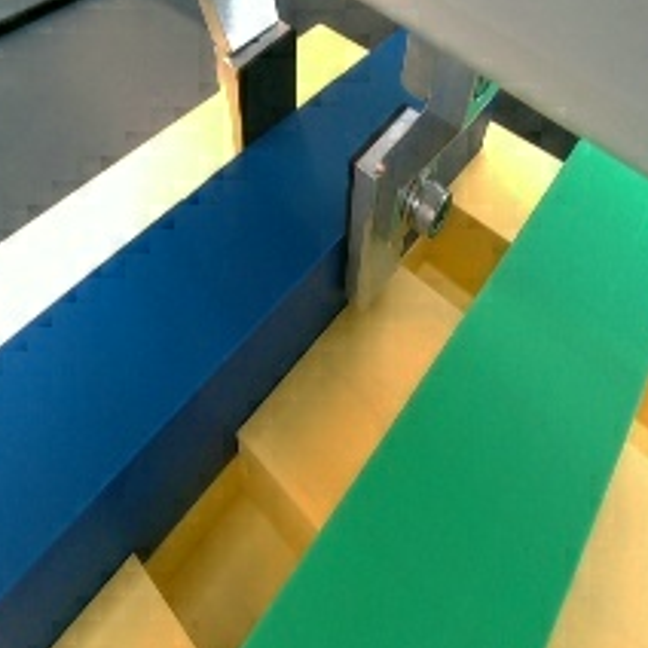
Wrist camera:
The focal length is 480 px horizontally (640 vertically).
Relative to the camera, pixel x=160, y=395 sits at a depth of 10.6 cm.
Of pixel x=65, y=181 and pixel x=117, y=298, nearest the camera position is pixel x=117, y=298.
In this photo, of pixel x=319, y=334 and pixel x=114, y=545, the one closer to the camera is pixel x=114, y=545.
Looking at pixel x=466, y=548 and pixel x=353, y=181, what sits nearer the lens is pixel x=466, y=548.
